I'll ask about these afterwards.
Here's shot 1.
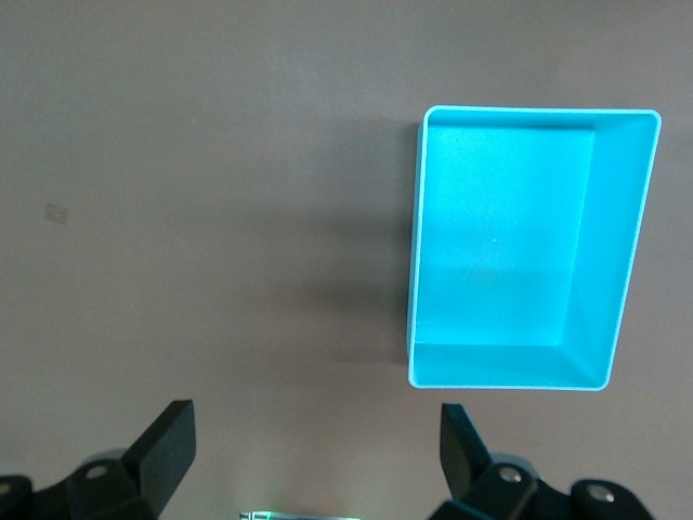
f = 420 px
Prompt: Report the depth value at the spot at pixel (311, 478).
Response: 65.5 cm

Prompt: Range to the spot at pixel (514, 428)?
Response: 62.8 cm

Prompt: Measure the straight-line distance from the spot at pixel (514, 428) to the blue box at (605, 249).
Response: 30.3 cm

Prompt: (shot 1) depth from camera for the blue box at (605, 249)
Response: 49.3 cm

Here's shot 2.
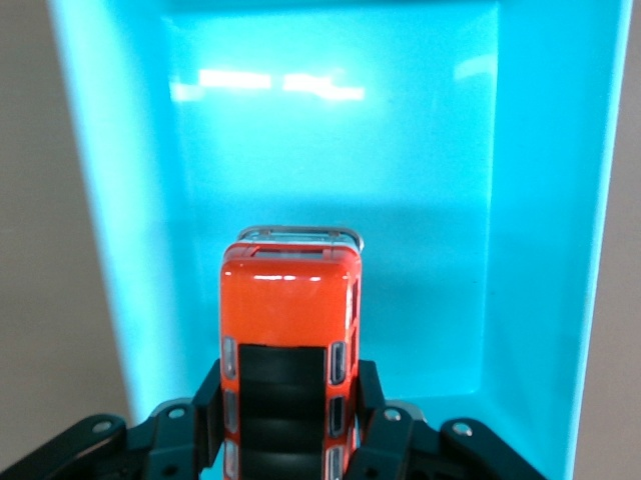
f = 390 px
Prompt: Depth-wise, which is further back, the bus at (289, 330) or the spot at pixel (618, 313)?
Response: The spot at pixel (618, 313)

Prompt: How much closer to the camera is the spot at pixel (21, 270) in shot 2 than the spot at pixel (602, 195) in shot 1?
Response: 21.0 cm

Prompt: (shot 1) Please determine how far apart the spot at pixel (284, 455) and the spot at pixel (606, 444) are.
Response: 49.4 cm

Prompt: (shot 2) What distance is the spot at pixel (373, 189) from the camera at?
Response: 28.1 cm

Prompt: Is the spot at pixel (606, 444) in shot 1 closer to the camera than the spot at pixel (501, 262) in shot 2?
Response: No

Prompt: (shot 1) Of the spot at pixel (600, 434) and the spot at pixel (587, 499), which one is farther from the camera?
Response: The spot at pixel (600, 434)

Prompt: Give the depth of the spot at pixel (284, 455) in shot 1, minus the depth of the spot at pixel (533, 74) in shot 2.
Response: 42.0 cm

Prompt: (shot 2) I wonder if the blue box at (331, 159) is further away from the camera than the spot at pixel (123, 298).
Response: Yes

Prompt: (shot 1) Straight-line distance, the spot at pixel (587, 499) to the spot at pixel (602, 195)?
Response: 49.5 cm

